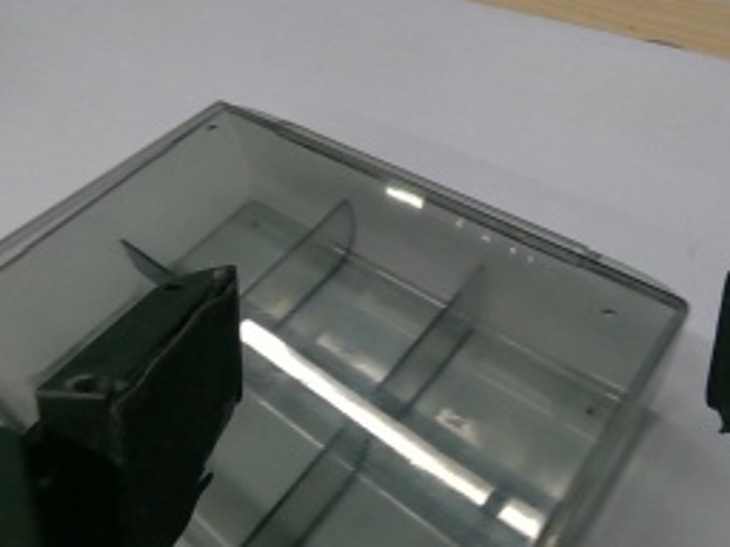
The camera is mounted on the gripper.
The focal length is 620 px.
How far off is pixel column 557, row 75 from whoever took this picture? Report lengths in millimeters. -> 289 mm, roughly.
Depth-wise, pixel column 608, row 368 or pixel column 346, row 44: which comes first? -> Pixel column 608, row 368, by the look of it.
Determine whether pixel column 363, row 215 or pixel column 1, row 109 is closer to the camera. -> That's pixel column 363, row 215.
Find the distance between pixel column 317, row 525 and pixel column 608, row 368. Report lengths in millimeters. -> ~97 mm
How far away does pixel column 389, row 280 sit from the point where this was shot? Report lengths in millimeters. -> Around 232 mm.
